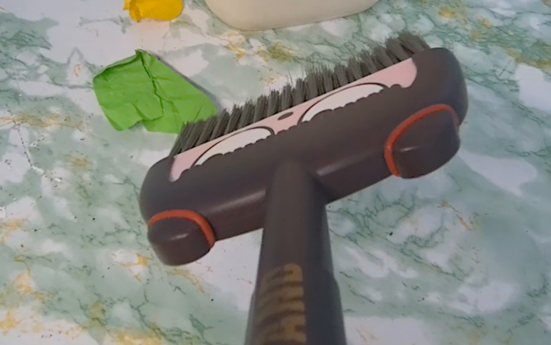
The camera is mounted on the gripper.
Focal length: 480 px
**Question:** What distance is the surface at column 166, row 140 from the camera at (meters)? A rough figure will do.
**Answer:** 0.36 m

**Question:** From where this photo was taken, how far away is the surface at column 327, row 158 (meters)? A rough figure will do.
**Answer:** 0.17 m

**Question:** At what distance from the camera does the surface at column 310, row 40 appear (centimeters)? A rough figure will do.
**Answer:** 41 cm

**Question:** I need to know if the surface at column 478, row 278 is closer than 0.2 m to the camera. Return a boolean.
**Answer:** false

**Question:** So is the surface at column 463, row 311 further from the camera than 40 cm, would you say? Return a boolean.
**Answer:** false

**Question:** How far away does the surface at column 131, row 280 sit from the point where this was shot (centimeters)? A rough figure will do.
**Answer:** 32 cm

